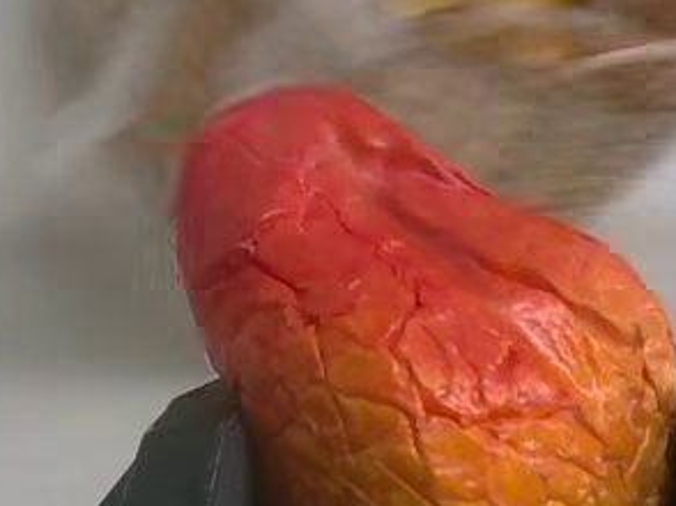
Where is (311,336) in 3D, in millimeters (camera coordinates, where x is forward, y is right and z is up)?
(78, -2, -7)

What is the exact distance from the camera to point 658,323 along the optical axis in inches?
3.32

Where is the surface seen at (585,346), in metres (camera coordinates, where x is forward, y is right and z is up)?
(0.078, 0.022, -0.008)

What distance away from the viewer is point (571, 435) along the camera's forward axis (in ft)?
0.24

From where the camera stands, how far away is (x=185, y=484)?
0.228 ft

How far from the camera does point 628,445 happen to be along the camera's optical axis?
0.08 meters

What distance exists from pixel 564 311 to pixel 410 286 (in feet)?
0.05

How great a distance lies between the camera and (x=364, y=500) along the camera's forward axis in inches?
2.84

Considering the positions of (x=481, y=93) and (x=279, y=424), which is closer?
(x=279, y=424)

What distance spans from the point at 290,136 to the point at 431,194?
0.053 feet

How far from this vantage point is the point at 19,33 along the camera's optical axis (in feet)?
0.90

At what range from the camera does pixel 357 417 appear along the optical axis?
0.07 m

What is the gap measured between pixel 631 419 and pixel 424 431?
2.0cm

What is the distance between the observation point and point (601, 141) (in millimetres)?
214

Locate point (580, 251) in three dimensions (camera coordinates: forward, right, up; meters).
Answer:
(0.085, 0.023, 0.000)

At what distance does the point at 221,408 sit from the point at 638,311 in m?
0.04

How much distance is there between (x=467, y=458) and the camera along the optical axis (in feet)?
0.23
